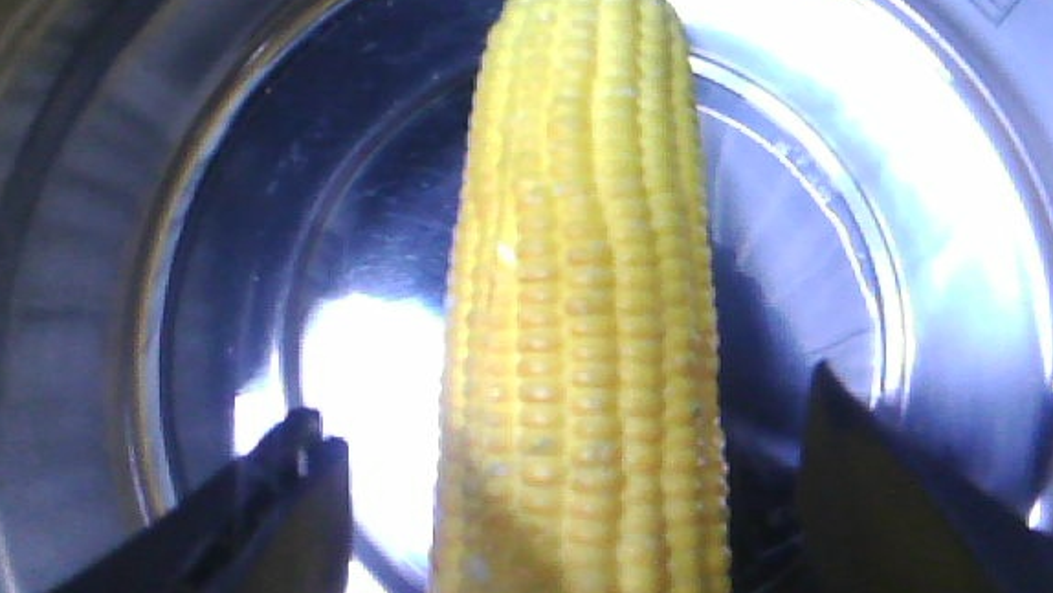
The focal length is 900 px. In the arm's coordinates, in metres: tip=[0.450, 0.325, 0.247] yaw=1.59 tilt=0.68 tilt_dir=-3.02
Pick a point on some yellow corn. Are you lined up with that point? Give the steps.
Yellow corn: pixel (584, 353)
Where the gripper would land if lowered vertically: (585, 474)
Error right in the picture ≈ 0.000 m
Error up in the picture ≈ 0.018 m
Picture right, in the arm's axes = (cos(yaw), sin(yaw)) = (cos(1.59), sin(1.59)) = (-0.019, 1.000)
Picture up, in the arm's axes = (-sin(yaw), cos(yaw)) = (-1.000, -0.019)
Move = error right × picture right + error up × picture up = 0.000 × (-0.019, 1.000) + 0.018 × (-1.000, -0.019) = (-0.018, 0.000) m
Target = tip + move = (0.450, 0.325) + (-0.018, 0.000) = (0.432, 0.325) m
Distance to move = √((-0.018)² + 0.000²) = 0.018 m
Lined up (within 0.02 m)? 0.018 < 0.02, so yes
